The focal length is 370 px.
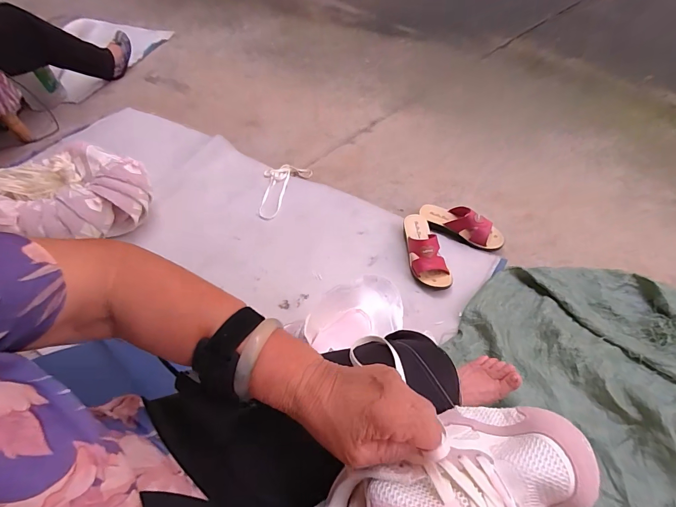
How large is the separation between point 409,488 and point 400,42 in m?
1.924

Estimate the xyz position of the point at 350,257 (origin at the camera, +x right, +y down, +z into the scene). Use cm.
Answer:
(3.3, 1.0, 98.2)

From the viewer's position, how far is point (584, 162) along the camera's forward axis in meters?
1.157

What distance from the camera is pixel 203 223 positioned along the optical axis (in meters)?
1.085

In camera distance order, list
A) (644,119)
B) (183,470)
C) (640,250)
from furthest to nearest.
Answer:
(644,119), (640,250), (183,470)

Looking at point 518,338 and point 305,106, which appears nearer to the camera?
point 518,338

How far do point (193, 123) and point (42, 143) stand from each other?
55.1 centimetres

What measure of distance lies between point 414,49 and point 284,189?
1079 millimetres

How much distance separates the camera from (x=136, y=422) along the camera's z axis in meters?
0.345

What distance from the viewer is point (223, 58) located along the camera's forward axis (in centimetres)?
169.7

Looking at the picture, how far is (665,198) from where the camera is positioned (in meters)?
1.052

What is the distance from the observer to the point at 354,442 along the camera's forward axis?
0.254 meters

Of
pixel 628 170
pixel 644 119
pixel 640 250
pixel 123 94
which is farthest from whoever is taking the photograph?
pixel 123 94

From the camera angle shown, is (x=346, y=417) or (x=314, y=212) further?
(x=314, y=212)

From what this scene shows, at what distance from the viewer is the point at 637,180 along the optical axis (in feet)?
3.613

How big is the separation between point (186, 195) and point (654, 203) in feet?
4.554

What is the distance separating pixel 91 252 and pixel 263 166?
97.2cm

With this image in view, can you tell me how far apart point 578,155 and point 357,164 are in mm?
711

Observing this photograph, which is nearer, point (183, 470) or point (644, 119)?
point (183, 470)

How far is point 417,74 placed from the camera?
1532 mm

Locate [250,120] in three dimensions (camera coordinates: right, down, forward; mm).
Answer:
(-307, -467, 1281)

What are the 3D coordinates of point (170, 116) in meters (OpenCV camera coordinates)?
(-0.647, -0.528, 1.411)

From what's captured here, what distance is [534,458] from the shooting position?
0.285 m
